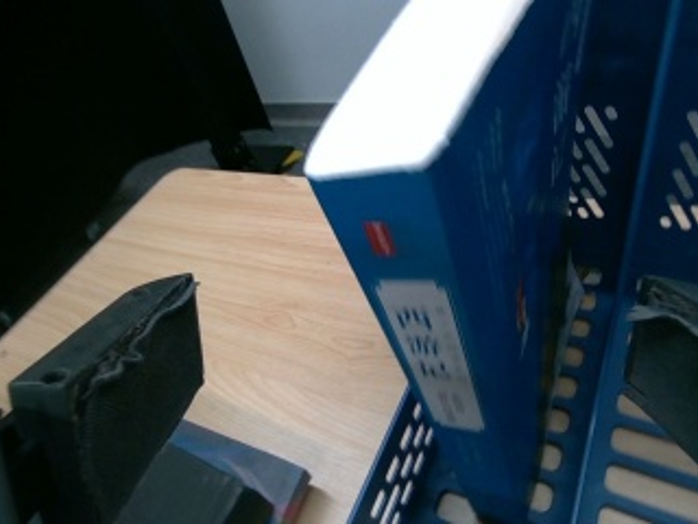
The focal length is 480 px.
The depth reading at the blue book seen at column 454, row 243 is 0.1 m.
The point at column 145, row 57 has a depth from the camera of 1.5 m.
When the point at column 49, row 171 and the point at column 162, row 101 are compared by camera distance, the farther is the point at column 162, row 101.
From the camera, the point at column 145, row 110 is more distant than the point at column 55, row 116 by 0.2 m.
